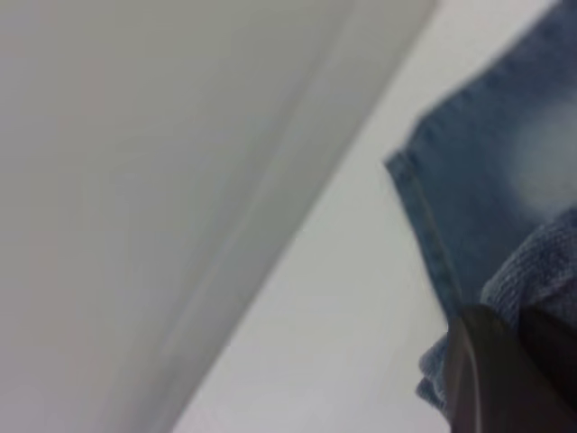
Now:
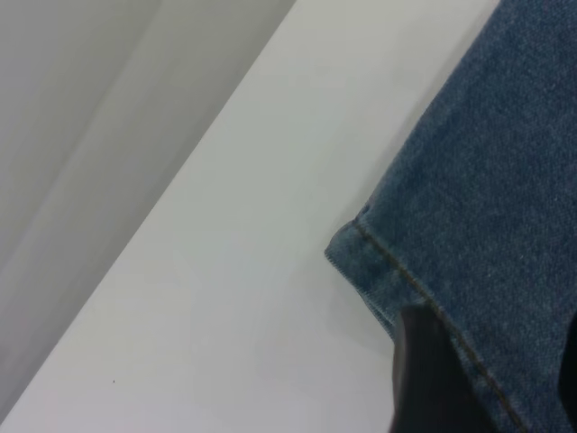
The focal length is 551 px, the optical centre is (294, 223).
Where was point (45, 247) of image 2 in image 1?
[217, 279]
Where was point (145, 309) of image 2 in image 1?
[288, 308]
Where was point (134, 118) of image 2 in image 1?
[275, 190]
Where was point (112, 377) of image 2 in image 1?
[268, 354]
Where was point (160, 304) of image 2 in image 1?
[298, 303]
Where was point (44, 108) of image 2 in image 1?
[225, 186]
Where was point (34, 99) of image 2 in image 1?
[220, 181]
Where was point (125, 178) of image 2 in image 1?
[268, 230]
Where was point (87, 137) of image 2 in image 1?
[246, 204]
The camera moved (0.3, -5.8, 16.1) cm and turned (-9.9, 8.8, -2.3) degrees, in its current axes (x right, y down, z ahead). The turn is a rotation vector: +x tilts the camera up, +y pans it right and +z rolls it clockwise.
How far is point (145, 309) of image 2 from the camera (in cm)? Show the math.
Match in image 1: (288, 308)
Lens distortion: small
Corrected for the turn = (288, 308) rotated by (9.9, -8.8, 2.3) degrees = (201, 210)
Disparity in y = 210 − 309 = -99 px
Pixels from centre = 210 − 223 = -13 px
Depth = (focal length × move down − pixels from centre × move ahead) ÷ disparity = (551 × (-5.8) − (-13) × 16.1) ÷ (-99) = (-3195.8 − (-209.3)) ÷ (-99) = -2986.5 ÷ (-99) = 30.2 cm
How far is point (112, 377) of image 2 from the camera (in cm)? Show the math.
Match in image 1: (268, 354)
Lens distortion: small
Corrected for the turn = (268, 354) rotated by (9.9, -8.8, 2.3) degrees = (180, 255)
Disparity in y = 255 − 377 = -122 px
Pixels from centre = 255 − 223 = 32 px
Depth = (focal length × move down − pixels from centre × move ahead) ÷ disparity = (551 × (-5.8) − 32 × 16.1) ÷ (-122) = (-3195.8 − 515.2) ÷ (-122) = -3711 ÷ (-122) = 30.4 cm
